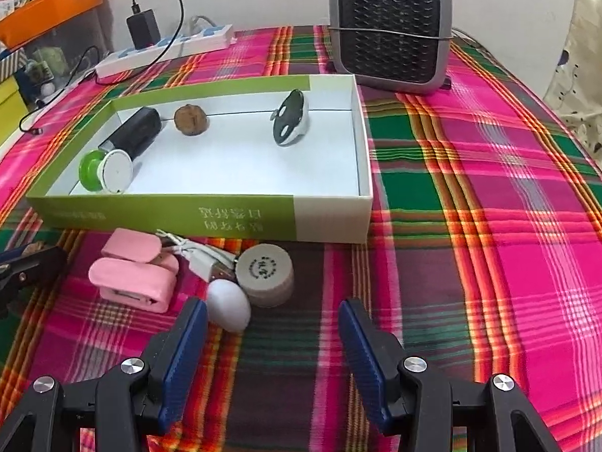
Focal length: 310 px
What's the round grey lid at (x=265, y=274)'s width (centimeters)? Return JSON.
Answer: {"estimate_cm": 2.7}
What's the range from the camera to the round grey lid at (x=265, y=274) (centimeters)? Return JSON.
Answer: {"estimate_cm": 14.3}
